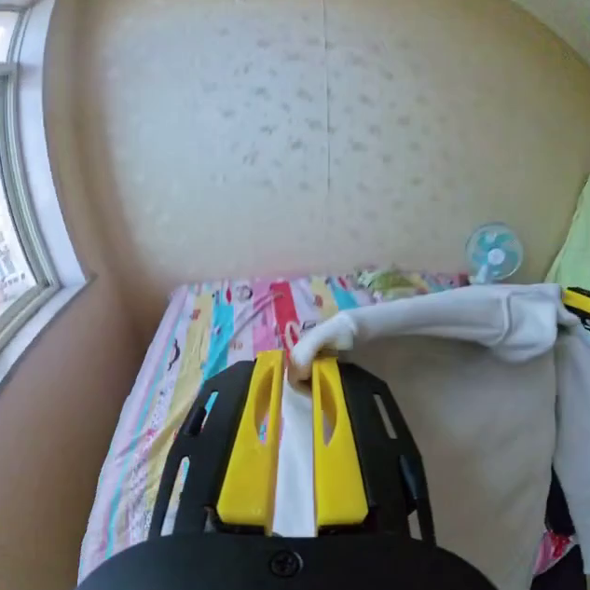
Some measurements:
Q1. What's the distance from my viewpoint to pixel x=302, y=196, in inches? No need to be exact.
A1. 54 in

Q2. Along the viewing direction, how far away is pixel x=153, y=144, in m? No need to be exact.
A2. 1.16 m

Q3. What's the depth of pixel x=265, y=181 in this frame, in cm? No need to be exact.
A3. 132 cm

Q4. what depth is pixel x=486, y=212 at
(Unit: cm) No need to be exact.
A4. 143 cm

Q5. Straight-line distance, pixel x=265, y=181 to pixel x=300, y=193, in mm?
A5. 191 mm

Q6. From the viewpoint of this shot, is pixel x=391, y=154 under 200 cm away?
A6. yes

